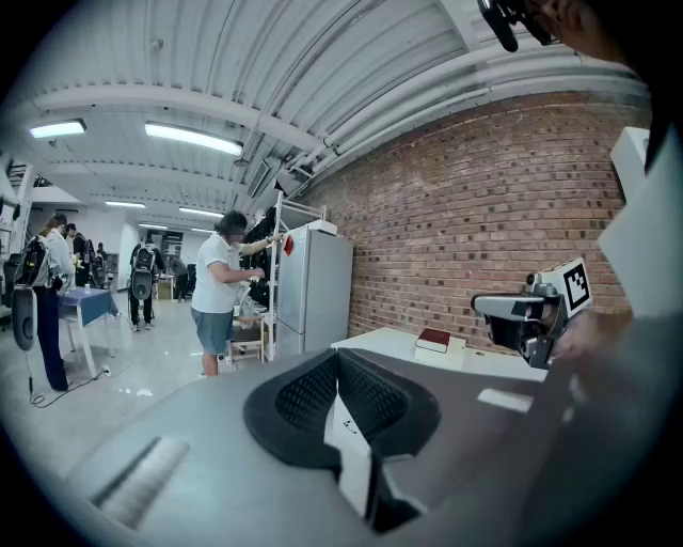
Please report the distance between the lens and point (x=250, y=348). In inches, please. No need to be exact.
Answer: About 76 inches from the camera.
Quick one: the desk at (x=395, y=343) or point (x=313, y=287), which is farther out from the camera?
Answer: Probably point (x=313, y=287).
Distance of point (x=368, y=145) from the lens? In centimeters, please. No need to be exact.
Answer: Point (x=368, y=145) sits about 153 centimeters away.
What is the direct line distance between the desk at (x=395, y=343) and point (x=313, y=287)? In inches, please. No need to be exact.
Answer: Approximately 29 inches.
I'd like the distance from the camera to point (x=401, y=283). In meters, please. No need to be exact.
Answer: I'd estimate 1.24 meters.
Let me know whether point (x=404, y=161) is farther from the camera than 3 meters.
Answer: no
